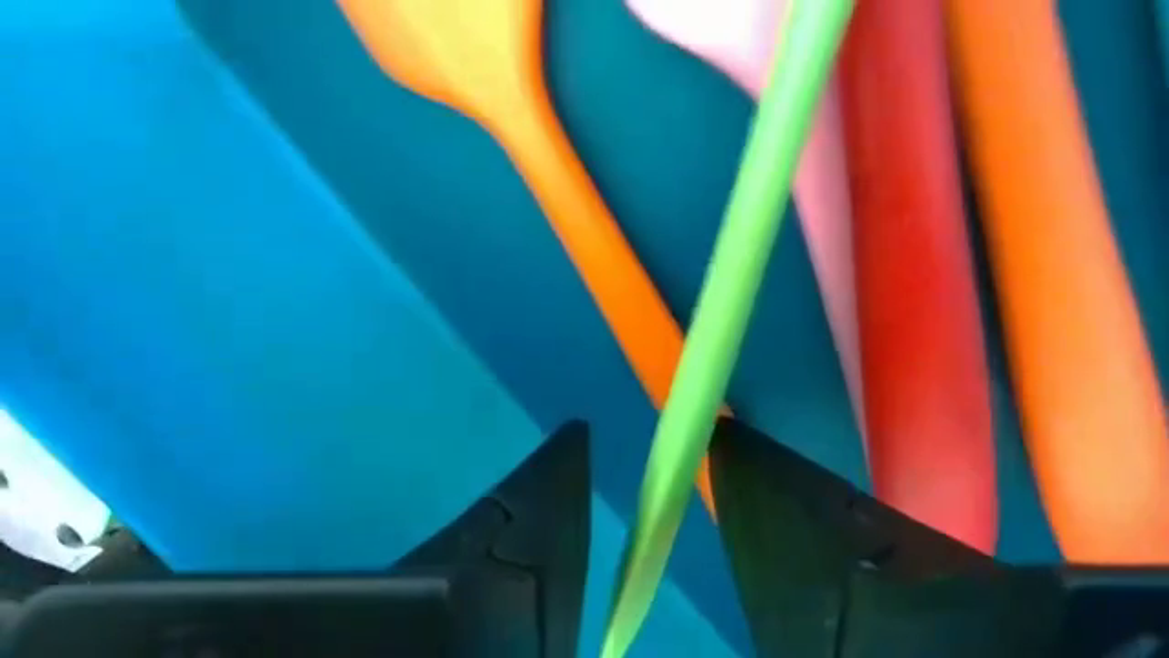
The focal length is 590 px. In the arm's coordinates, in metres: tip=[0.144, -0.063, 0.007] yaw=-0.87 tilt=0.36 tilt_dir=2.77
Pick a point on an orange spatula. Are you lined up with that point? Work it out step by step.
Orange spatula: at (547, 165)
Where the gripper would land: (660, 396)
Error right in the picture ≈ -0.025 m
Error up in the picture ≈ 0.043 m
Picture right, in the arm's axes = (cos(yaw), sin(yaw)) = (cos(-0.87), sin(-0.87)) = (0.645, -0.764)
Picture up, in the arm's axes = (-sin(yaw), cos(yaw)) = (0.764, 0.645)
Move = error right * picture right + error up * picture up = -0.025 * (0.645, -0.764) + 0.043 * (0.764, 0.645) = (0.017, 0.047) m
Target = tip + move = (0.144, -0.063) + (0.017, 0.047) = (0.161, -0.016) m
Distance to move = sqrt(0.017^2 + 0.047^2) = 0.050 m
Lined up (within 0.02 m)? 0.050 >= 0.02, so no
